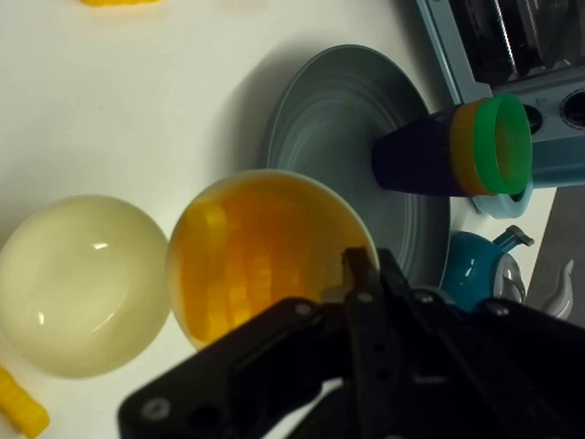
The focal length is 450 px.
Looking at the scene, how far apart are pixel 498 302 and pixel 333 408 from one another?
0.062 m

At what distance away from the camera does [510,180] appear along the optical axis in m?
0.356

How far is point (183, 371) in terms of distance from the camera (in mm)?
96

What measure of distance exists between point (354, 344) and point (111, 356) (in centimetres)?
15.7

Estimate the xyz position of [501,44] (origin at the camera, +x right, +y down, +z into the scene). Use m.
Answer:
(0.200, -0.168, 0.435)

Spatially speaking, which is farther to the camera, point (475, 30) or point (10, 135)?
point (475, 30)

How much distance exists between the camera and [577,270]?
1205mm

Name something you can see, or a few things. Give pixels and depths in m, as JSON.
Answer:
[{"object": "teal kettle", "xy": [470, 269], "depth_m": 0.445}, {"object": "grey plate", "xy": [312, 134], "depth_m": 0.357}, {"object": "cream bowl", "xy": [328, 238], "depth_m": 0.170}, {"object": "pale bowl", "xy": [80, 286], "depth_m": 0.218}]

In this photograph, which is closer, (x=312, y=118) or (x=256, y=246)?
(x=256, y=246)

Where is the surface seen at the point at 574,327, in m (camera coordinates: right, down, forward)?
(0.071, 0.027, 0.114)

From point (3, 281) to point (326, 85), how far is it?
263 mm

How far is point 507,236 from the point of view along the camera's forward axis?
491 mm

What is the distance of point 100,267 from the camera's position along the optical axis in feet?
0.736

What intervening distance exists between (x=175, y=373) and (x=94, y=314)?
148mm

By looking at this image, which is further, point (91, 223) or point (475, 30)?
point (475, 30)

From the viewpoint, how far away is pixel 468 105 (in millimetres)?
351

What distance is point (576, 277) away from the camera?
3.928 feet

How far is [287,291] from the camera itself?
172 millimetres
